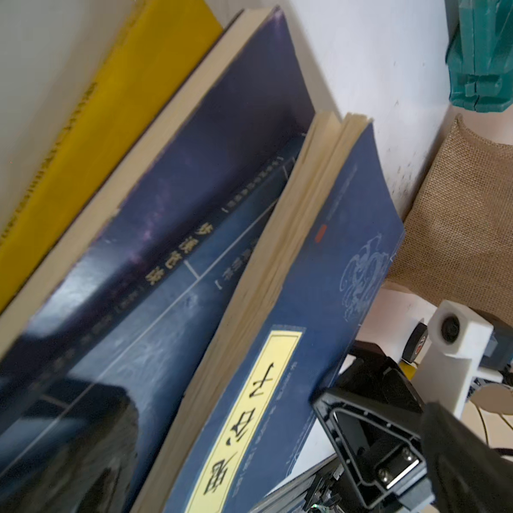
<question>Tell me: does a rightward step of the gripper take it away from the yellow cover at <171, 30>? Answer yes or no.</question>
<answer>Yes</answer>
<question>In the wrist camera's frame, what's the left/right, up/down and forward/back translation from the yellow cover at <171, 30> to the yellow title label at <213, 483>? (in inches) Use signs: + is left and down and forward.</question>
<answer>-0.2, +6.1, +1.5</answer>
